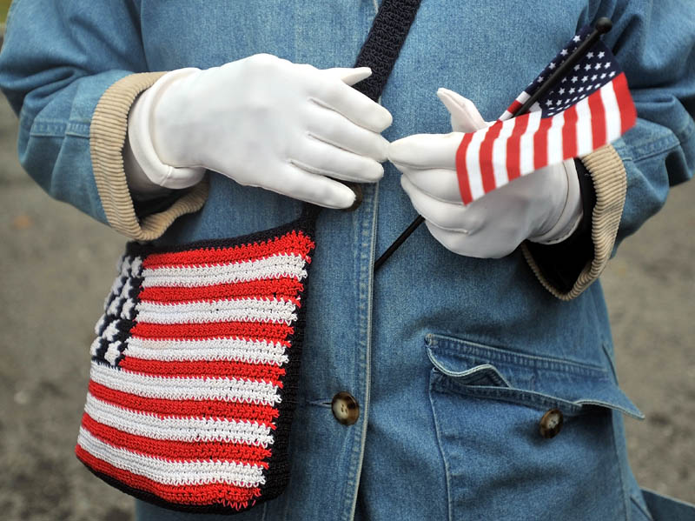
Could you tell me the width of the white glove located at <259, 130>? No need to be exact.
~10cm
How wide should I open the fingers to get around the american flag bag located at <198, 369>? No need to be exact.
~16cm
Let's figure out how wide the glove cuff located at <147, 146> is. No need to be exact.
~9cm
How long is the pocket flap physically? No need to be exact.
~18cm
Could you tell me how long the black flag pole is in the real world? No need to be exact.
~24cm
